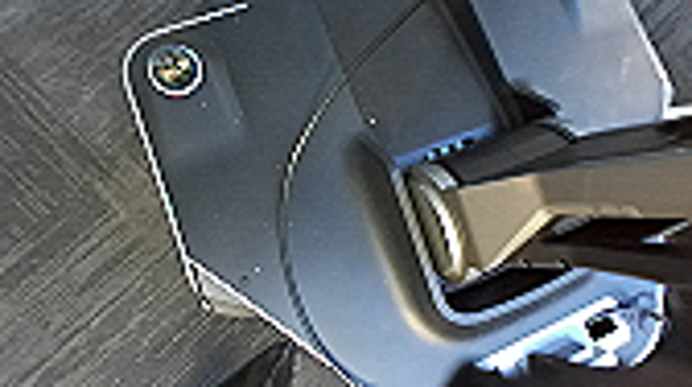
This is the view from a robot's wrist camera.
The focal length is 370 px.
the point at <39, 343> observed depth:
0.60 m
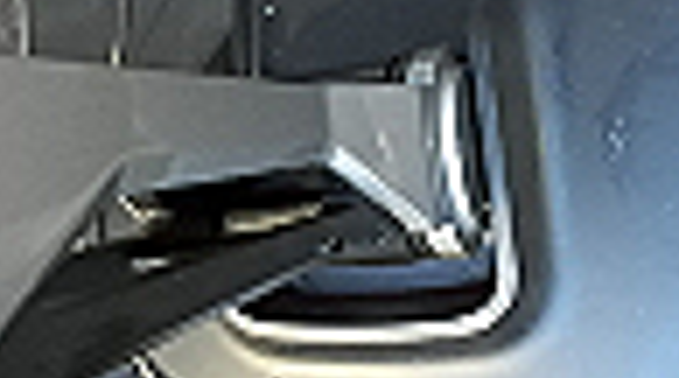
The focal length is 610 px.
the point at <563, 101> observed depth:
0.37 m
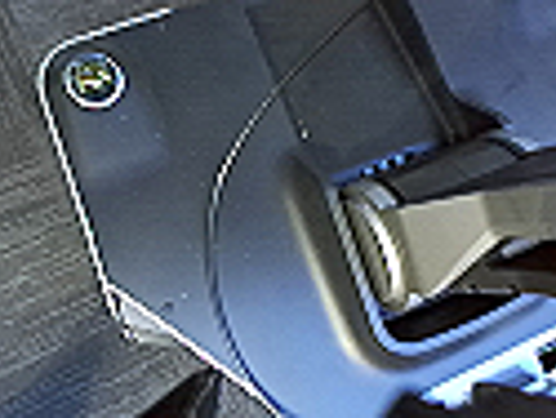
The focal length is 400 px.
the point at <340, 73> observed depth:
0.48 m
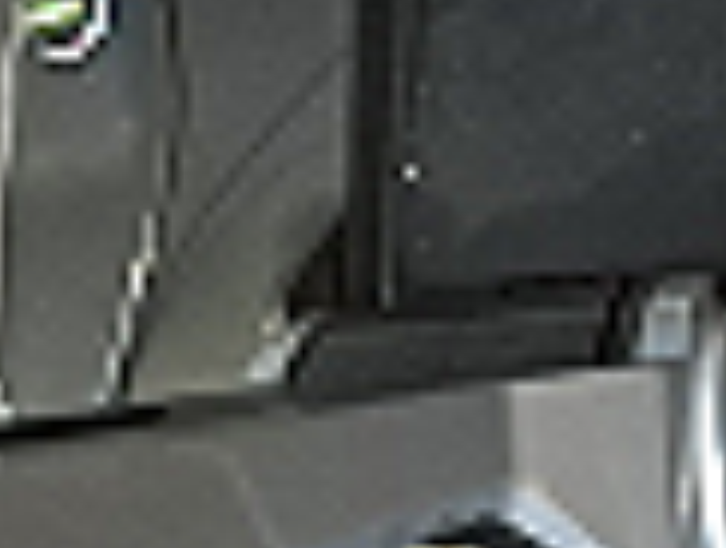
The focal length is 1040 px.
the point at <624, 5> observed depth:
0.47 m
